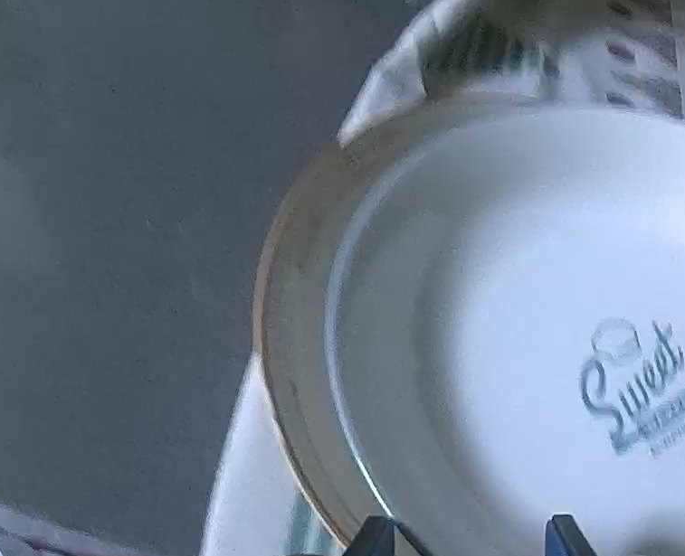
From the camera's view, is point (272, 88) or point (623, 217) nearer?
point (623, 217)

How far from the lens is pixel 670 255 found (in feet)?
0.700

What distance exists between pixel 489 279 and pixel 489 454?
5.7 cm

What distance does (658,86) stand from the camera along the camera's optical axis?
13.15 inches

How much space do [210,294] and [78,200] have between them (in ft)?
0.217

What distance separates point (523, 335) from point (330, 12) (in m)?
0.197

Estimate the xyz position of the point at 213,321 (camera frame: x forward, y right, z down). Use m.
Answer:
(0.229, -0.045, 0.014)

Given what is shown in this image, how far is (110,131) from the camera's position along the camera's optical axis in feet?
0.849

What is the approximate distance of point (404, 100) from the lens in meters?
0.273

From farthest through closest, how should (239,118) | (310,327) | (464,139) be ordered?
(239,118)
(464,139)
(310,327)

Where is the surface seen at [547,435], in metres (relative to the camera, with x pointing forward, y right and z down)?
(0.183, 0.058, 0.045)

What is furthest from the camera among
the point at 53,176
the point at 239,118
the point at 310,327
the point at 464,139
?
the point at 239,118

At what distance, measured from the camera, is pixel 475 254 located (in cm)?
21.1

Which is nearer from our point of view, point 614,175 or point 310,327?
point 310,327

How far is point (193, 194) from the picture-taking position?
25.1 cm

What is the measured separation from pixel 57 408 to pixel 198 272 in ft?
0.224

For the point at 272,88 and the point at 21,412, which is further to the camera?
the point at 272,88

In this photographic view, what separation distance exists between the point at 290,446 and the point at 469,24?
0.240 meters

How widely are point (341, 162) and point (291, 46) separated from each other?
0.112 meters

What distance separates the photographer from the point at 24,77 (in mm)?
266

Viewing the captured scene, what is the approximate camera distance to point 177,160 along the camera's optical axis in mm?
257

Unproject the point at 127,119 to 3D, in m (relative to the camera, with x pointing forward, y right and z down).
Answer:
(0.263, -0.090, -0.066)

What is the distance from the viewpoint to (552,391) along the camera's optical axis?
0.624 ft
